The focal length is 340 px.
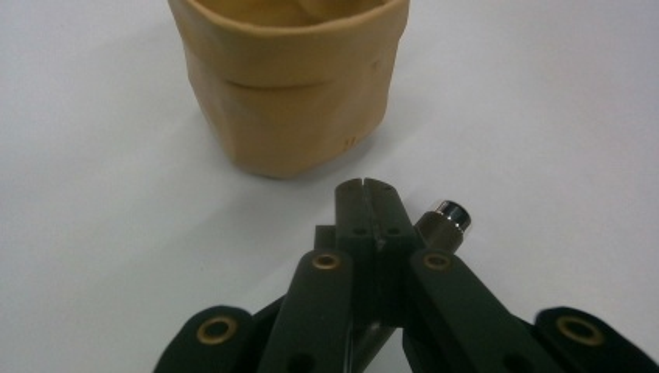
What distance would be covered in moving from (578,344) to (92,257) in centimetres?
14.3

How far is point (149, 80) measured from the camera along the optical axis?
16.1 cm

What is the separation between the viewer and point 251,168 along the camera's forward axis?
5.44 inches

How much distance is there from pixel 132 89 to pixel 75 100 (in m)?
0.024

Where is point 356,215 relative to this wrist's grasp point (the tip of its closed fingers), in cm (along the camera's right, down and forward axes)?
(-0.4, 0.1, -2.8)

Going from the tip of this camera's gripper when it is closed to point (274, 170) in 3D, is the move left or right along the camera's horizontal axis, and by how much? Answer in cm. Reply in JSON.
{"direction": "left", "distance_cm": 3.3}

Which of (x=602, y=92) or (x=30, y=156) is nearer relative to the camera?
(x=30, y=156)

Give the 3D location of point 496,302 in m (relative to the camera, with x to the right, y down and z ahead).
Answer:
(0.030, 0.021, 0.059)

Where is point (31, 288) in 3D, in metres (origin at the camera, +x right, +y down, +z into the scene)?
(-0.101, 0.035, 0.113)

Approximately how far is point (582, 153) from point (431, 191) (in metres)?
0.102

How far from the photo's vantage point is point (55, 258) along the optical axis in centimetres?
11.9

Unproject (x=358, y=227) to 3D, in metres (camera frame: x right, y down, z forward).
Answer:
(0.007, 0.010, 0.079)

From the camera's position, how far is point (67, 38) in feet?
0.540

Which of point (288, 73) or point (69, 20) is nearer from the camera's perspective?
point (288, 73)

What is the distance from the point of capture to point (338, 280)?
0.064m

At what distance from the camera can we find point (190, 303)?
0.120 meters

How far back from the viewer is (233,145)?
0.125 metres

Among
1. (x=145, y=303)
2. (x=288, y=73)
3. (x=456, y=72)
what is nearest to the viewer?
(x=288, y=73)

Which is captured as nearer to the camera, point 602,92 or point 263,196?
point 263,196

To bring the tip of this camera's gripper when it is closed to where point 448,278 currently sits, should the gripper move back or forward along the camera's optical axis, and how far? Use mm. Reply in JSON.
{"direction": "back", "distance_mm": 47}

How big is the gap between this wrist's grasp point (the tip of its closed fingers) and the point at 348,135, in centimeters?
3.8

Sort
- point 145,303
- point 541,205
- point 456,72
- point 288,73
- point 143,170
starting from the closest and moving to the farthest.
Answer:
point 288,73 < point 145,303 < point 143,170 < point 541,205 < point 456,72

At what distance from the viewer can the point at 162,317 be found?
116mm

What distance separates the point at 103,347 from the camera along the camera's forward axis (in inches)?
4.30

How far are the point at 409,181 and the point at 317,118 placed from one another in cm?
6.6

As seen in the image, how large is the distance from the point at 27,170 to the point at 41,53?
65 mm

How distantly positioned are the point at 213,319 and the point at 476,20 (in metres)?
0.253
